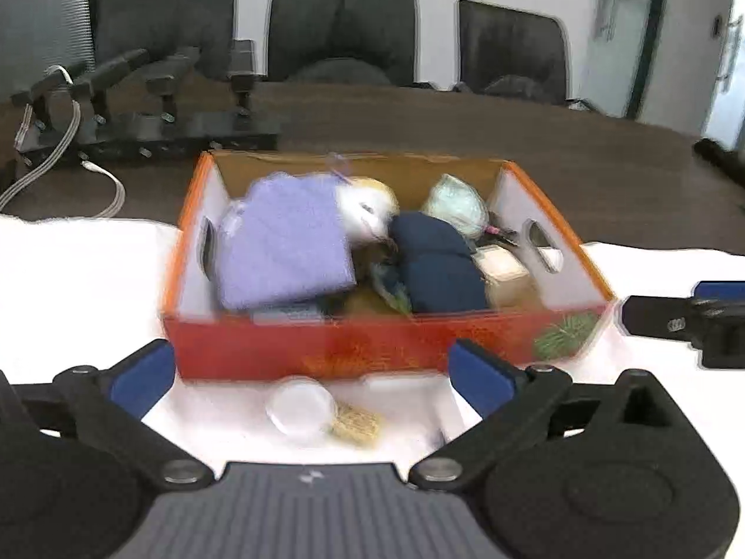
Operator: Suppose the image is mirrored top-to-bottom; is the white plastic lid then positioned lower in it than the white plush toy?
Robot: No.
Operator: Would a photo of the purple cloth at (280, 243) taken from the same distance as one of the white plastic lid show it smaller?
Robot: No.
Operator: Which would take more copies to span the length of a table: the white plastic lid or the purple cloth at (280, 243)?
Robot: The white plastic lid.
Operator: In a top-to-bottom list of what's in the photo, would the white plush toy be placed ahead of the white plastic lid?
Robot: Yes.
